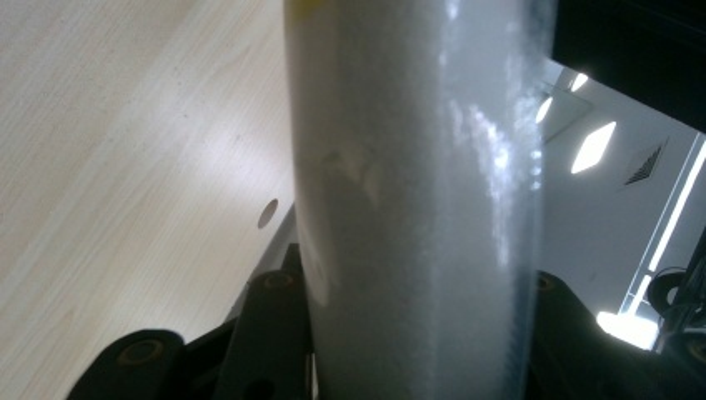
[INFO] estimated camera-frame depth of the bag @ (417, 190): 56 millimetres.
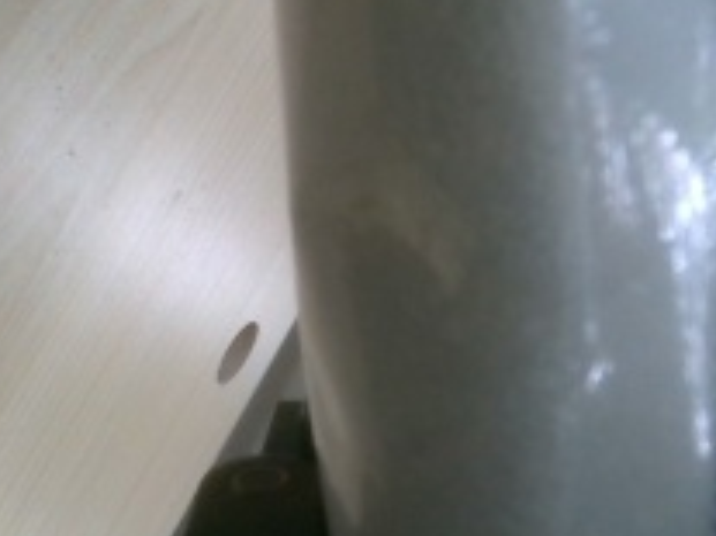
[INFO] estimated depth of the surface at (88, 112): 275 millimetres.
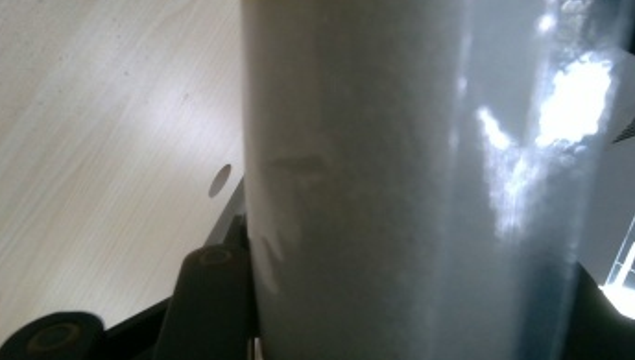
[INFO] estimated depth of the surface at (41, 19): 180 millimetres.
